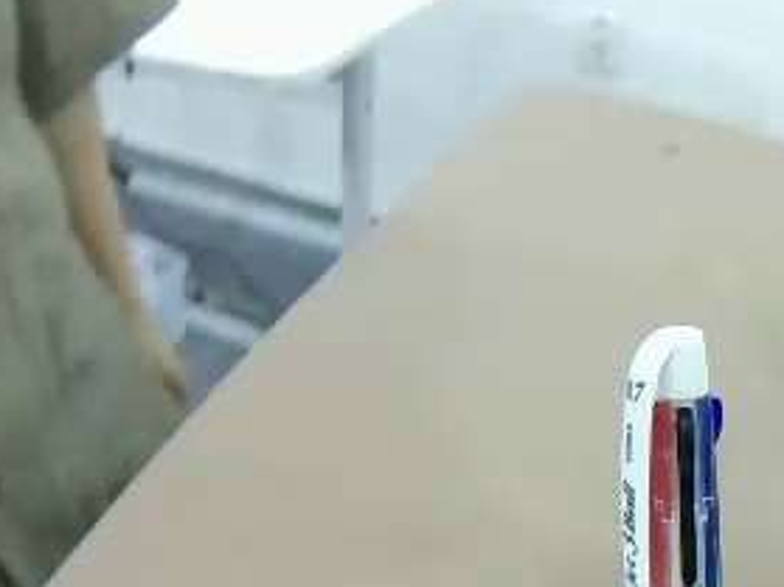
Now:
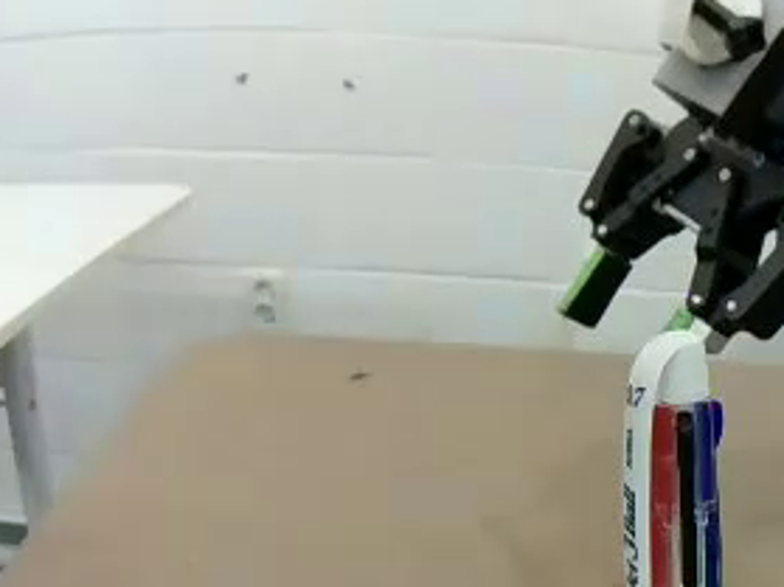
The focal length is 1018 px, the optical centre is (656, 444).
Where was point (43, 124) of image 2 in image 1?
out of view
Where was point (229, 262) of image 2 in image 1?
[569, 1]
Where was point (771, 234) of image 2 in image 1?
out of view
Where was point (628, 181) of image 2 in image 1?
out of view
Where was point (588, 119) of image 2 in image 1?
out of view
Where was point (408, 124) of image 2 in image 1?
out of view
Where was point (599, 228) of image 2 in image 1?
out of view
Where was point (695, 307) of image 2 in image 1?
out of view
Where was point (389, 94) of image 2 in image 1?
out of view
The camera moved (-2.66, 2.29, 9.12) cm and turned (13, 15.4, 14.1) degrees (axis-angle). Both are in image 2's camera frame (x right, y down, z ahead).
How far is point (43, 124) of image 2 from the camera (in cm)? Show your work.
In image 1: out of view, so can't triangulate
Depth by eye ≈ 145.7 cm
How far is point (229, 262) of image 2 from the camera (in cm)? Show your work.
In image 1: (569, 1)
Lens distortion: too large to triangulate
Depth by eye ≈ 160.3 cm
